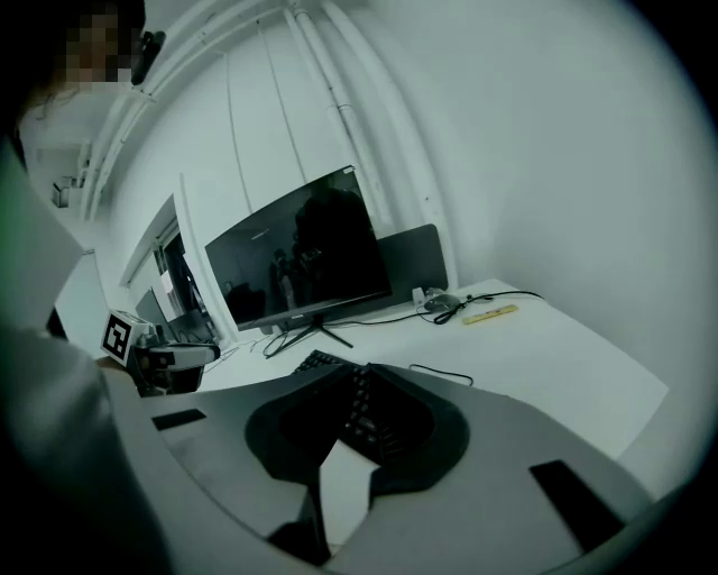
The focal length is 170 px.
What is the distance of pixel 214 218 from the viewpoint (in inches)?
29.04

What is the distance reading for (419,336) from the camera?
0.413 metres

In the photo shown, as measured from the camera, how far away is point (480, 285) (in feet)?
1.745

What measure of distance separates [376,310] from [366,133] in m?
0.706

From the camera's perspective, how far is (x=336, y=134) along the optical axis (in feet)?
1.649

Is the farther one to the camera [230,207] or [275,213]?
[230,207]

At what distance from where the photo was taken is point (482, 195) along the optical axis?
1.694 ft

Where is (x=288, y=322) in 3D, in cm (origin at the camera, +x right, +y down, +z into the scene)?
(-29.6, 17.0, 67.2)

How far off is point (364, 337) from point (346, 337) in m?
0.067

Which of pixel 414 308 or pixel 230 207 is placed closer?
pixel 414 308

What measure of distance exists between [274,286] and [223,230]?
0.581 m

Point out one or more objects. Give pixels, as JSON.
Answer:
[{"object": "keyboard", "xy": [319, 363]}]

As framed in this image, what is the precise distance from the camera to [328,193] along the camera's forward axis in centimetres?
42.2

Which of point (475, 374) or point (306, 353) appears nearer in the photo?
point (475, 374)

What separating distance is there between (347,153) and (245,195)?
1.810ft

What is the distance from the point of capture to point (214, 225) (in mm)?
747

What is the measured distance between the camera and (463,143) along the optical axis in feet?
1.551

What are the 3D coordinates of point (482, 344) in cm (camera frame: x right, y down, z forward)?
(26.1, 13.1, 30.2)
